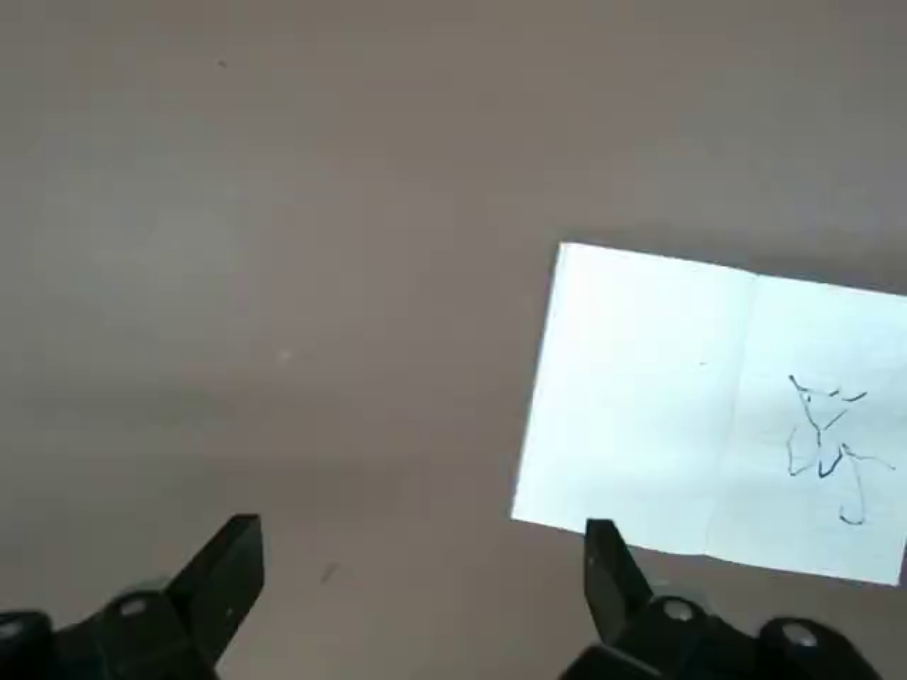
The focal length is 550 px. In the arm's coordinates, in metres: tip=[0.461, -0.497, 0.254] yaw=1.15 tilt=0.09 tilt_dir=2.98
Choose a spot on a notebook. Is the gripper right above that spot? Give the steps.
Notebook: at (719, 411)
Going straight down, the gripper lands at: (458, 400)
Offset right in the image ≈ 0.190 m
Offset up in the image ≈ -0.006 m
Image right, in the arm's axes = (cos(yaw), sin(yaw)) = (cos(1.15), sin(1.15)) = (0.408, 0.913)
Image up, in the arm's axes = (-sin(yaw), cos(yaw)) = (-0.913, 0.408)
Move = offset right * image right + offset up * image up = 0.190 * (0.408, 0.913) + (-0.006) * (-0.913, 0.408) = (0.083, 0.171) m
Target = tip + move = (0.461, -0.497) + (0.083, 0.171) = (0.544, -0.326) m
Distance to move = sqrt(0.083^2 + 0.171^2) = 0.190 m
Lined up (within 0.02 m)? 0.190 >= 0.02, so no
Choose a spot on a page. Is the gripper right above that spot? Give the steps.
Page: at (628, 431)
Going straight down, the gripper lands at: (458, 400)
Offset right in the image ≈ 0.126 m
Offset up in the image ≈ -0.022 m
Image right, in the arm's axes = (cos(yaw), sin(yaw)) = (cos(1.15), sin(1.15)) = (0.408, 0.913)
Image up, in the arm's axes = (-sin(yaw), cos(yaw)) = (-0.913, 0.408)
Move = offset right * image right + offset up * image up = 0.126 * (0.408, 0.913) + (-0.022) * (-0.913, 0.408) = (0.071, 0.106) m
Target = tip + move = (0.461, -0.497) + (0.071, 0.106) = (0.532, -0.391) m
Distance to move = sqrt(0.071^2 + 0.106^2) = 0.128 m
Lined up (within 0.02 m)? 0.128 >= 0.02, so no
